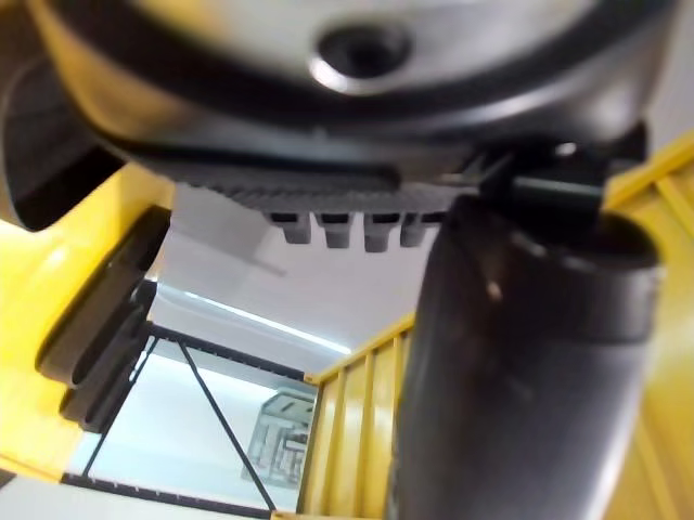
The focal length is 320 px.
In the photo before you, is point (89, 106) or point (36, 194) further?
point (36, 194)

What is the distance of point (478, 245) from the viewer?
0.057 m

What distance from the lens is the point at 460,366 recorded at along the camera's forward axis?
0.062m

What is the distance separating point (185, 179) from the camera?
6.1 cm

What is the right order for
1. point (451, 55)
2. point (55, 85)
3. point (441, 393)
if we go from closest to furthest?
point (451, 55)
point (441, 393)
point (55, 85)

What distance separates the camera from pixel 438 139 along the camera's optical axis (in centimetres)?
5.1

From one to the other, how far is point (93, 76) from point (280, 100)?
0.026m

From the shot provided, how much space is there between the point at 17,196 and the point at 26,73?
77mm

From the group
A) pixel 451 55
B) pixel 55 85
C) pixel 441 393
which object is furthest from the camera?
pixel 55 85

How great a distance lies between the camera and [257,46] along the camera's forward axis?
44 mm

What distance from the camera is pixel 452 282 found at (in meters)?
0.062

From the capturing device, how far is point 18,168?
17.0cm

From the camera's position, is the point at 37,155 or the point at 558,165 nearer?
the point at 558,165

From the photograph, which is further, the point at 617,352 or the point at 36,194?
the point at 36,194

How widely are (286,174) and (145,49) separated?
0.98 inches

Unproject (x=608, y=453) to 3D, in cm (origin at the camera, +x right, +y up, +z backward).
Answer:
(4.4, -3.1, -5.7)

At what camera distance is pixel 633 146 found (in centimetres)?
5.4

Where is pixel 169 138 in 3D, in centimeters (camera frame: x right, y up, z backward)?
(-3.1, 2.3, -5.2)

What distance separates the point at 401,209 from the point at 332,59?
0.129 feet

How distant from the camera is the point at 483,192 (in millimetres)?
60

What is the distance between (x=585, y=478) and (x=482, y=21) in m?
0.075

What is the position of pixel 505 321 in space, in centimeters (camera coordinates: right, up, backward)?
(2.4, -0.7, -5.4)

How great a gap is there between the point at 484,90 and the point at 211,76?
1.52 inches
